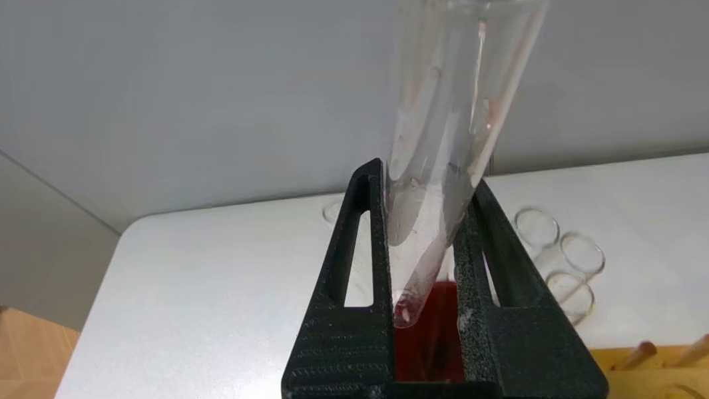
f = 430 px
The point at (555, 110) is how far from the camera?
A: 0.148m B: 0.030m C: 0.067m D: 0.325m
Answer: D
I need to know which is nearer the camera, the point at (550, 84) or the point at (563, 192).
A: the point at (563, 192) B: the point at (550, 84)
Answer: B
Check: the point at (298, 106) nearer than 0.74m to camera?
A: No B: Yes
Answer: B
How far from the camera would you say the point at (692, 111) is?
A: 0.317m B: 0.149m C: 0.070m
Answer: A
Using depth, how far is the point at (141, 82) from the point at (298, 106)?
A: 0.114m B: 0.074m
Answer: A
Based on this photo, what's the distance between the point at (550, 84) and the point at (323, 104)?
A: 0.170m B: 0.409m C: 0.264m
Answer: A
